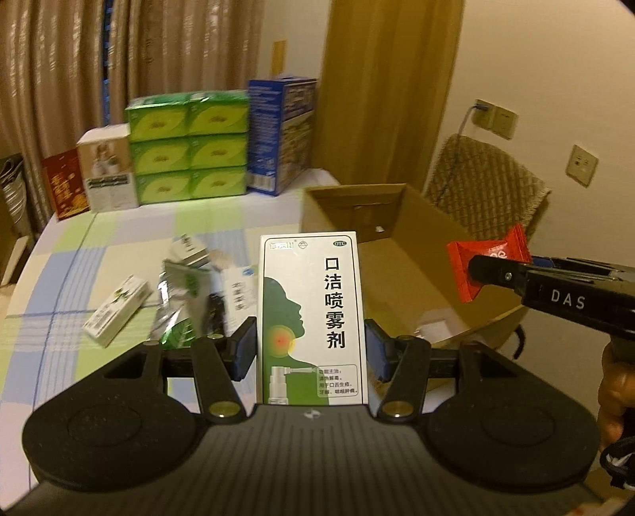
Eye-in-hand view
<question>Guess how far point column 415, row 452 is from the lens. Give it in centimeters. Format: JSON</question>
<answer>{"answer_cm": 4.6}</answer>
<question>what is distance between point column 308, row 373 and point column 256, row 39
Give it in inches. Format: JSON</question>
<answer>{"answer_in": 64.2}</answer>
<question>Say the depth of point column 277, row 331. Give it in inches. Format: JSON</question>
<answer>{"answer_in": 5.6}</answer>
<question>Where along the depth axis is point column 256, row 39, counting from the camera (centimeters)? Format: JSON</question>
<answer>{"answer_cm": 123.6}</answer>
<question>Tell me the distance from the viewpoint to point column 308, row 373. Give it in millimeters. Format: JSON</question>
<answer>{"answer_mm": 133}</answer>
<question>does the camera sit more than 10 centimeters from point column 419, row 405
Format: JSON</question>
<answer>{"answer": false}</answer>
